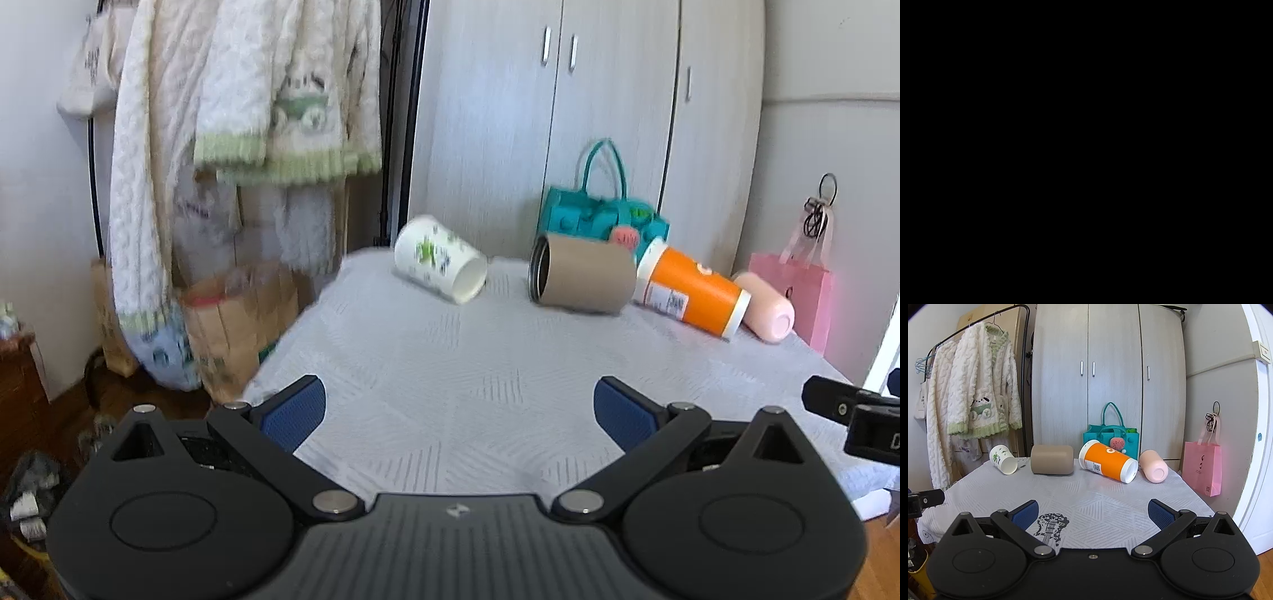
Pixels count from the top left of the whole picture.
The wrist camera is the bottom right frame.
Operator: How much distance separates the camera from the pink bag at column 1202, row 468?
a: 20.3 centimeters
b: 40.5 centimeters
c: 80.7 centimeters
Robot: c
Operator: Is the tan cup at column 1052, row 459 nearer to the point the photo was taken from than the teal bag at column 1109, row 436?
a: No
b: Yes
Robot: b
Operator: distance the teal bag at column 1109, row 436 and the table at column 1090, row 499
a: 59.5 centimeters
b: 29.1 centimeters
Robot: a
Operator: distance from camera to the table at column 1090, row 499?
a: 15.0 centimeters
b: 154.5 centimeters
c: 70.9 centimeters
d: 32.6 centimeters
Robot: d
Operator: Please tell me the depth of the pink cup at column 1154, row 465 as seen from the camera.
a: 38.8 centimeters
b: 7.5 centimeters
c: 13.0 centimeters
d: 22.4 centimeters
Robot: a
